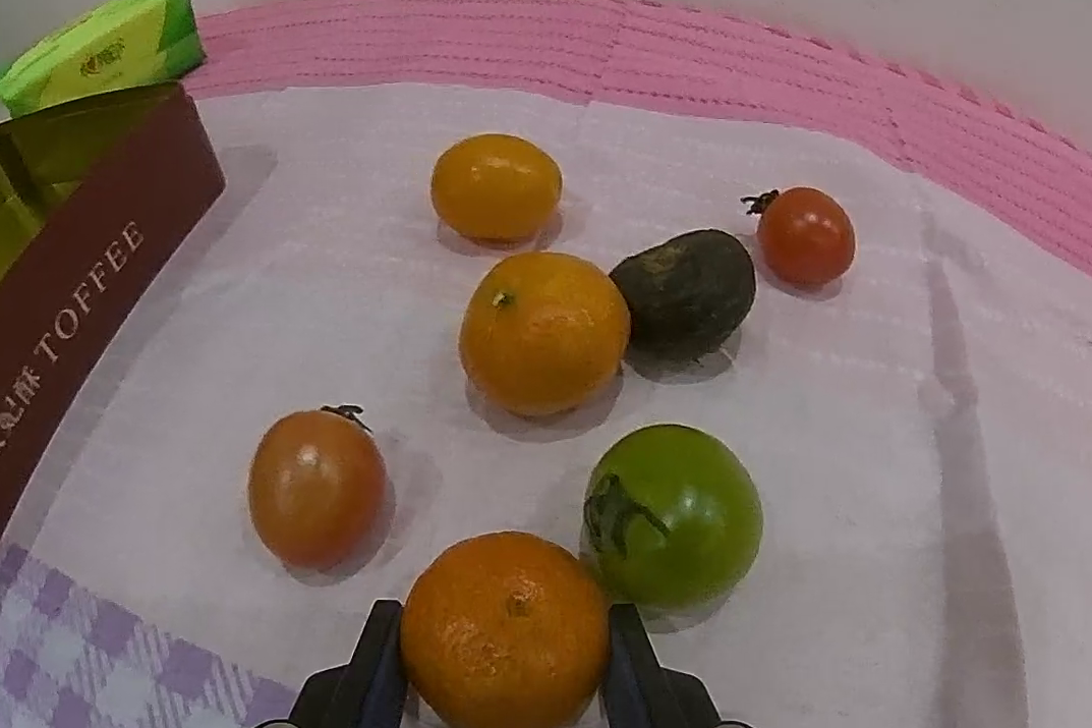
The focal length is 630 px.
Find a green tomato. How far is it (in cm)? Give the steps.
Pixel: (671, 504)
Endpoints: (673, 425), (673, 608)
Size in the image = 608 − 425 = 183 px
Actual size ≈ 3.5 cm
Depth = focal length × actual size / size in the image = 630 × 3.5 / 183 = 12.0 cm
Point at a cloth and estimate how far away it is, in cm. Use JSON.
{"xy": [1038, 541], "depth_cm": 12.4}
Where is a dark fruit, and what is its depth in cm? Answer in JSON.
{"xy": [688, 292], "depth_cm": 14.3}
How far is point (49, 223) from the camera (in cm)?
14.6
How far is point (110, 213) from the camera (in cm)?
17.0
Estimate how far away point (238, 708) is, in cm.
12.4
